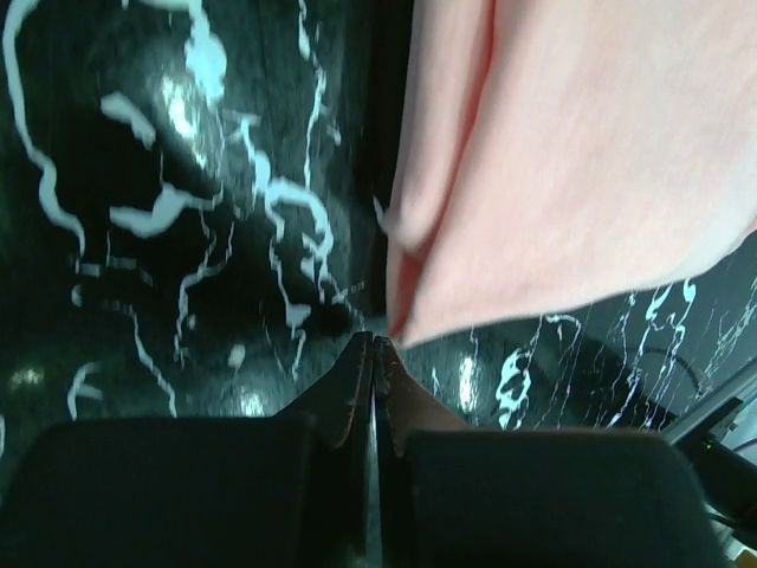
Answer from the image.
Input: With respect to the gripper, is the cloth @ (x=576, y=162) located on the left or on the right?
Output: right
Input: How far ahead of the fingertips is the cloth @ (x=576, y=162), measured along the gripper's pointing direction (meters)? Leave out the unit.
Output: 0.046
